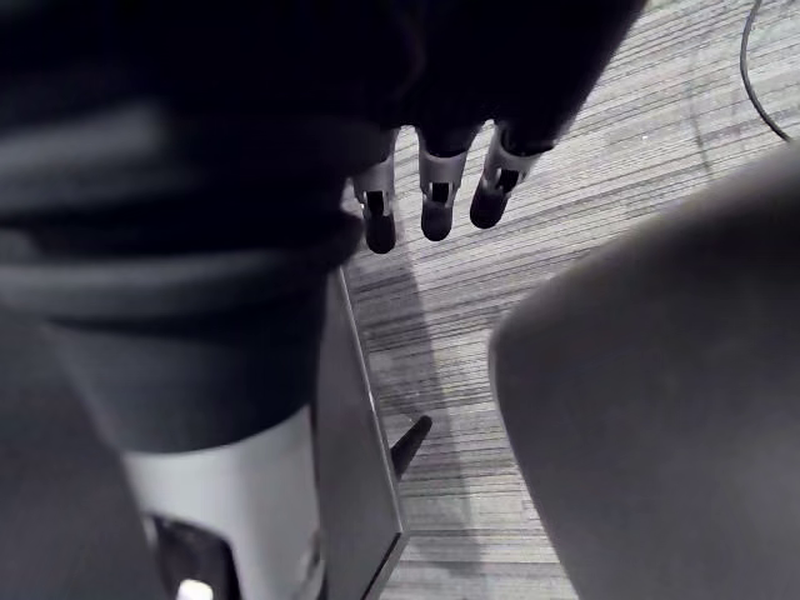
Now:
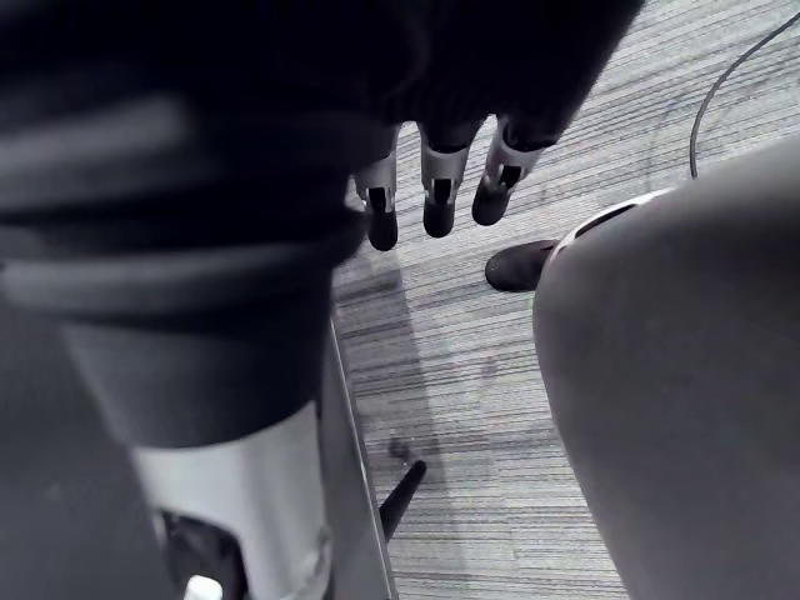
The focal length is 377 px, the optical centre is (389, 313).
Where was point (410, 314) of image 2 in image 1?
[415, 267]
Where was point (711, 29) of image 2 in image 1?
out of view
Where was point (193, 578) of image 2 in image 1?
on the gripper
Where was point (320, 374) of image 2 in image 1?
on the gripper
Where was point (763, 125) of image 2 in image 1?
[772, 53]
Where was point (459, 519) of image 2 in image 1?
[466, 473]
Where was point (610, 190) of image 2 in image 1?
[620, 126]
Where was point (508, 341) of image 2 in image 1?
[515, 289]
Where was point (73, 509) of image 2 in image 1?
[69, 364]
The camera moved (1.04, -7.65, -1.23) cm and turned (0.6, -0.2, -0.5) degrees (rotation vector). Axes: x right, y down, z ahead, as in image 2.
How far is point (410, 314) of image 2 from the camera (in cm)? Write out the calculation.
Same point in image 1: (415, 267)
Lens distortion: small
Corrected for the turn = (415, 267) rotated by (-0.6, 0.2, 0.5) degrees = (417, 271)
Shift in y = 271 − 314 = -43 px
Pixels from centre = 271 − 313 = -42 px
Depth = (focal length × move down − pixels from centre × move ahead) / shift = (377 × (-7.65) − (-42) × (-1.23)) / (-43) = (-2884.05 − 51.66) / (-43) = -2935.71 / (-43) = 68.3 cm
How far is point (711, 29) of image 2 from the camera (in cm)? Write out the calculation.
Same point in image 1: out of view, so can't triangulate
Depth ≈ 47.5 cm
